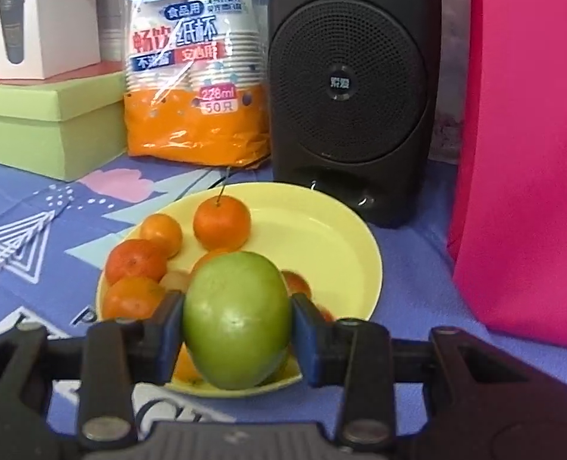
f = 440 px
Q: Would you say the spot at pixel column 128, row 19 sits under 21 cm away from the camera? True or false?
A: False
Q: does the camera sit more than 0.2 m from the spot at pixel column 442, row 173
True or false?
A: True
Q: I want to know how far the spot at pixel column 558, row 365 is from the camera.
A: 22.9 cm
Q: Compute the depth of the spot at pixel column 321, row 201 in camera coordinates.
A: 33.2 cm
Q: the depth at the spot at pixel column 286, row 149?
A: 34.7 cm
